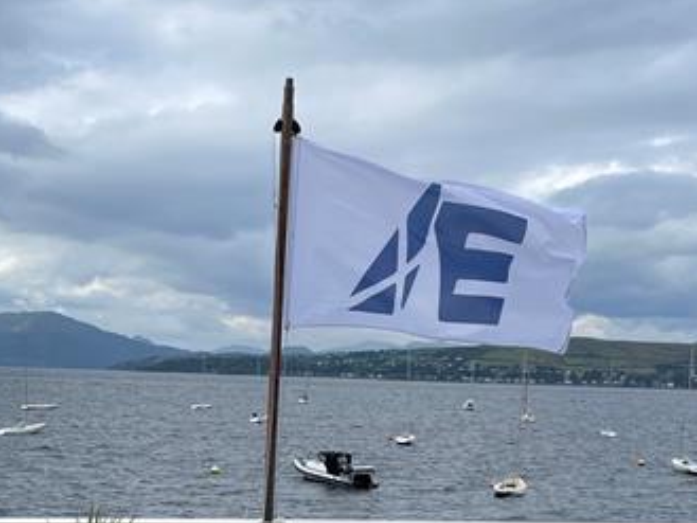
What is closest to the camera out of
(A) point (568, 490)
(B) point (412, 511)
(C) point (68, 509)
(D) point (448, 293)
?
(D) point (448, 293)

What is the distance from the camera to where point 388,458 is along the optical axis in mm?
61082

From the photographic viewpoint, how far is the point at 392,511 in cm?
3902

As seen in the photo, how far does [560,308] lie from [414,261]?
664 mm

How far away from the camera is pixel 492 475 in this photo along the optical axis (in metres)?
52.9

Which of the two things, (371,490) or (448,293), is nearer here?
(448,293)

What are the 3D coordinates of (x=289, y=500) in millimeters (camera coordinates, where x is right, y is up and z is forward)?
(-2160, -8706, 42034)

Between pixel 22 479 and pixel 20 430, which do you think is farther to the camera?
pixel 20 430

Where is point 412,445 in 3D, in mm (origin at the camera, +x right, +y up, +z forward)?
(3858, -11228, 70704)

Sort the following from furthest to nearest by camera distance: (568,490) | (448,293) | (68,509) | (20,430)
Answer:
1. (20,430)
2. (568,490)
3. (68,509)
4. (448,293)

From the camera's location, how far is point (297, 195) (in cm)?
481

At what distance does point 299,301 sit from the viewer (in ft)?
15.7

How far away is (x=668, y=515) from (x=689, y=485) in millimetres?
12016

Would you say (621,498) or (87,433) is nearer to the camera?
(621,498)

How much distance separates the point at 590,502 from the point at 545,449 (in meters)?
26.6

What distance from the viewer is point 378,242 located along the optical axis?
4852 mm

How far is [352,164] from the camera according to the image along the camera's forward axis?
4876 millimetres

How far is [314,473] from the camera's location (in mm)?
47810

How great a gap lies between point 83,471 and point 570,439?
1700 inches

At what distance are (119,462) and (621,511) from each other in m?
21.4

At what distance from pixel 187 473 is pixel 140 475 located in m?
2.60

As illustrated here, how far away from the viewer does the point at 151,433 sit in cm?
7004

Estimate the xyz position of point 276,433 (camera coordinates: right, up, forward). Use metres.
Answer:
(-0.29, -0.70, 4.69)
